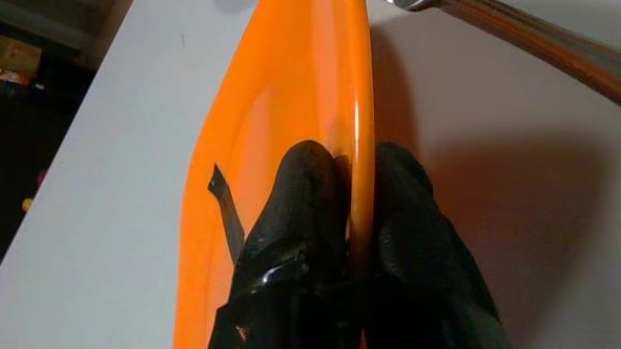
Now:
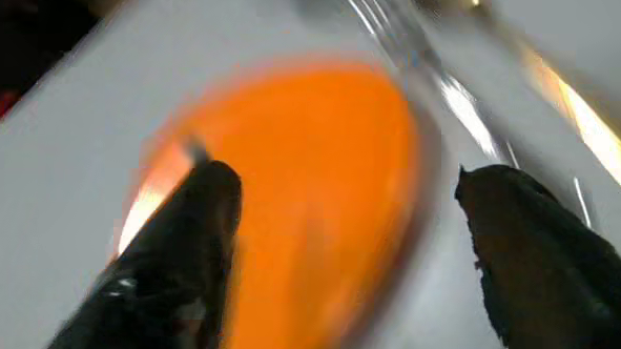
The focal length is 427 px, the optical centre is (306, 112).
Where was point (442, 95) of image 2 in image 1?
moved
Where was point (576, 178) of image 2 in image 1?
out of view
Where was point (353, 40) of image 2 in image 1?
hidden
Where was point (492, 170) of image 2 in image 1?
on the gripper
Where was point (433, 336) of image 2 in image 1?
out of view
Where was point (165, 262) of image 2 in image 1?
on the gripper
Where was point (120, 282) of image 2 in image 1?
on the gripper
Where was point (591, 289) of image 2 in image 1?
on the gripper
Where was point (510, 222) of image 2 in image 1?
on the gripper
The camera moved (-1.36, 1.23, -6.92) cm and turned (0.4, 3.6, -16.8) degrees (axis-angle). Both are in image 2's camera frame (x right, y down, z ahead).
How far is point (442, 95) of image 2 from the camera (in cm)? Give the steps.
Match in image 1: it moved, so can't triangulate
Depth by eye: about 21.1 cm
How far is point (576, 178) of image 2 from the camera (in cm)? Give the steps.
Match in image 1: out of view, so can't triangulate
Depth by eye: about 15.8 cm
